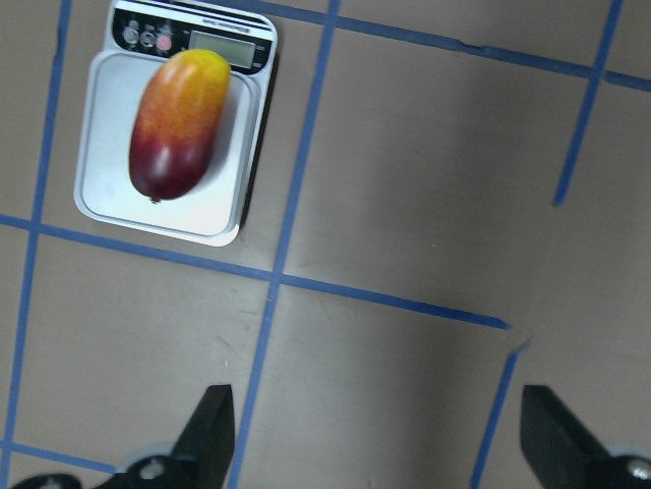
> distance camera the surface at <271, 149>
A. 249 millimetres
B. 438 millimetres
B. 438 millimetres
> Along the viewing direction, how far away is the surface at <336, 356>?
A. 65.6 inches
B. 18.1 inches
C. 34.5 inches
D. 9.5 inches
B. 18.1 inches
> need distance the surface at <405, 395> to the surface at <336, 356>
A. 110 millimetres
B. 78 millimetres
B. 78 millimetres
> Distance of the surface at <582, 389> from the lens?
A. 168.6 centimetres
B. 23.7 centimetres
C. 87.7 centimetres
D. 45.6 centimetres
D. 45.6 centimetres
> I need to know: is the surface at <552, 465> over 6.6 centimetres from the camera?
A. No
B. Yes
B. Yes
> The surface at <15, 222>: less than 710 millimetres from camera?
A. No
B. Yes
B. Yes
